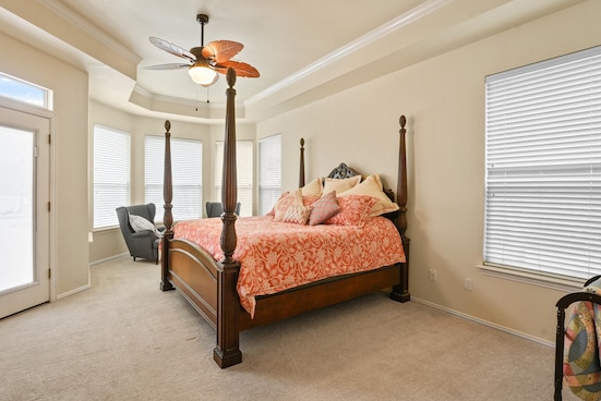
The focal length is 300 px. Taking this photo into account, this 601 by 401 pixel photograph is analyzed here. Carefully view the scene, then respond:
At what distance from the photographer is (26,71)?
113 inches

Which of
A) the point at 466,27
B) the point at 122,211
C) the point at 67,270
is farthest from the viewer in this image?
the point at 122,211

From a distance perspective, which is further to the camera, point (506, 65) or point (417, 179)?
point (417, 179)

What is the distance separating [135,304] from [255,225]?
1570 millimetres

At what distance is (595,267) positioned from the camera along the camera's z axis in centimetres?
241

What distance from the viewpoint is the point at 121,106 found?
5065mm

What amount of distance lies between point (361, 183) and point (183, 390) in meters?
2.77

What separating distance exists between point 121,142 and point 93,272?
241 cm

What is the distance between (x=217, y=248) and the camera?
2.50 meters

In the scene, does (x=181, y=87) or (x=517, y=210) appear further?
(x=181, y=87)

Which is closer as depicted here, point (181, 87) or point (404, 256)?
point (404, 256)

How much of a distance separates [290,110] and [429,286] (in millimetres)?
3578

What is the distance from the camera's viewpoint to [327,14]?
2.90 metres

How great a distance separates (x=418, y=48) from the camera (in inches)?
120

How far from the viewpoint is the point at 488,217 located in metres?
2.98

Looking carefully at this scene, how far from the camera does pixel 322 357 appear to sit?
2.36 meters

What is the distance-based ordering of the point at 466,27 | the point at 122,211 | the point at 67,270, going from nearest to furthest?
the point at 466,27 < the point at 67,270 < the point at 122,211

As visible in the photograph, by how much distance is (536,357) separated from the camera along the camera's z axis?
242 centimetres

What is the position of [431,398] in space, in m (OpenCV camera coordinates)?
(0.79, 1.21, 1.94)

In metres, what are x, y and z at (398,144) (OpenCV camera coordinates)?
(1.17, -0.68, 3.66)

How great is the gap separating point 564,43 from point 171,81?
15.8 feet

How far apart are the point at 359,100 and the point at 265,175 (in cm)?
272

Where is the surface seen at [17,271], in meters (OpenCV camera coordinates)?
(-2.86, 0.72, 2.95)
